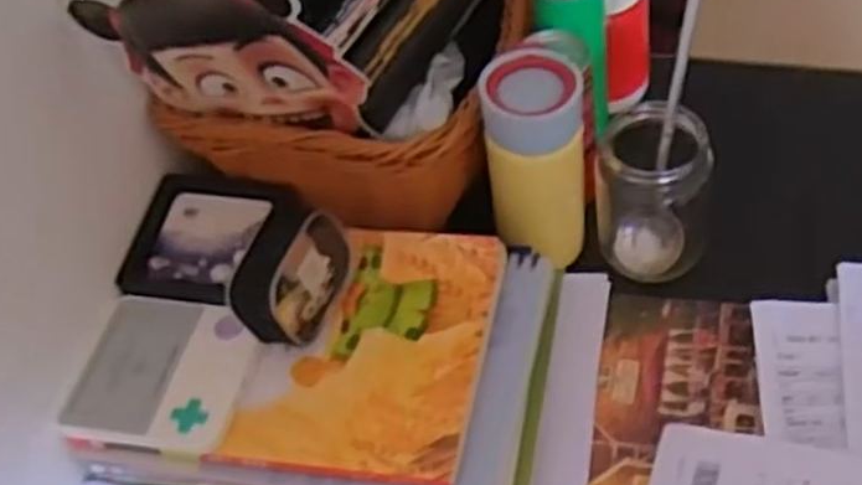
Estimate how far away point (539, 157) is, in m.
0.63
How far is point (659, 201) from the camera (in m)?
0.64
